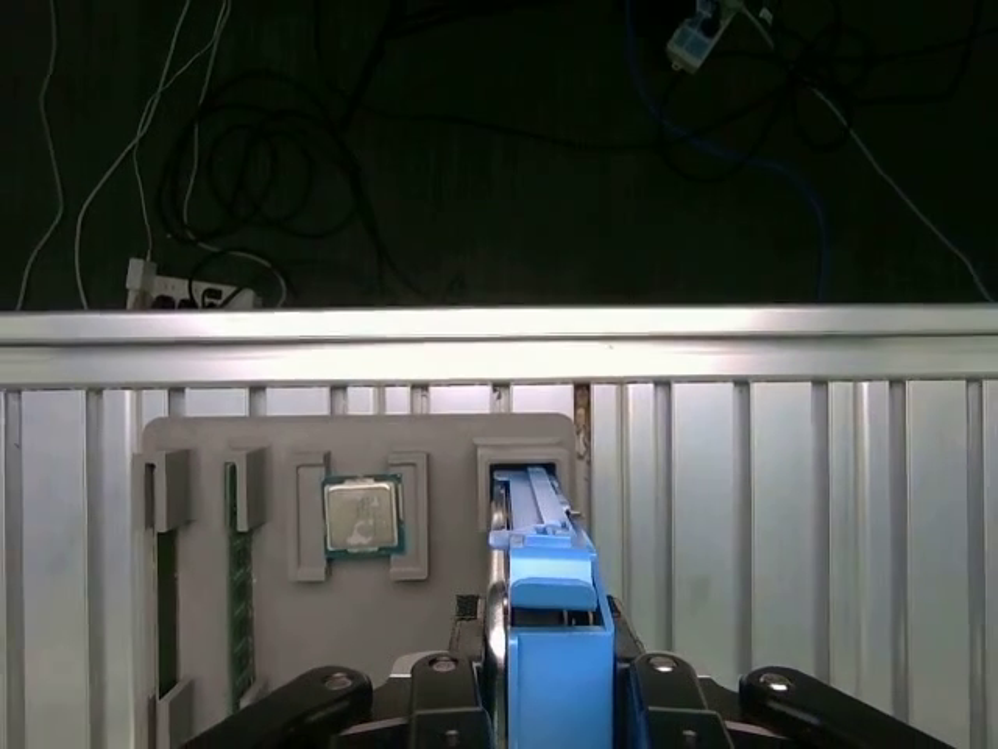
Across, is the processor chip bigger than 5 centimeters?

no

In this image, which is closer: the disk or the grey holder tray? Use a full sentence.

Between the disk and the grey holder tray, the one that comes first in depth is the disk.

